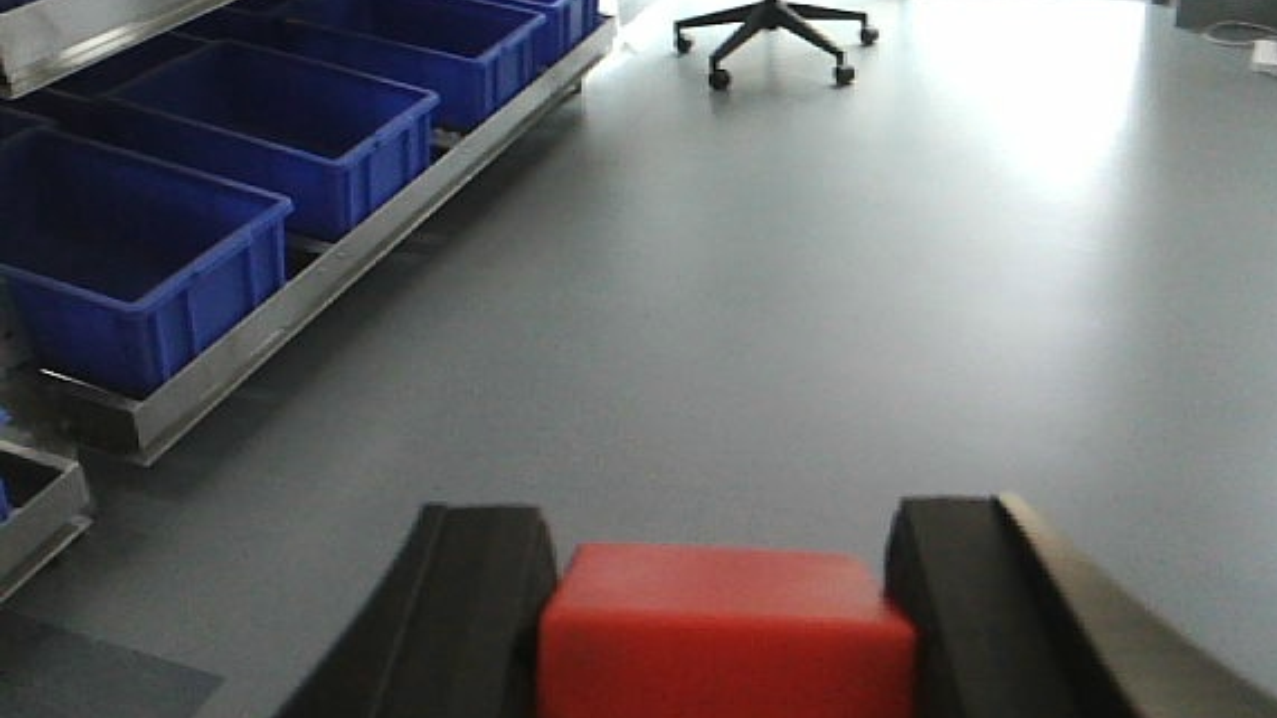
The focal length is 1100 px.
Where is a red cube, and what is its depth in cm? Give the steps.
Pixel: (727, 696)
Endpoints: (535, 695), (911, 695)
Size in the image = 911 - 535 = 376 px
Physical size ≈ 3.2 cm
Distance = focal length * physical size / size in the image = 1100 * 3.2 / 376 = 9.4 cm
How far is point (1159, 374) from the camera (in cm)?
186.0
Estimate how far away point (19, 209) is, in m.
1.78
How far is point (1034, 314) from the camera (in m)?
2.04
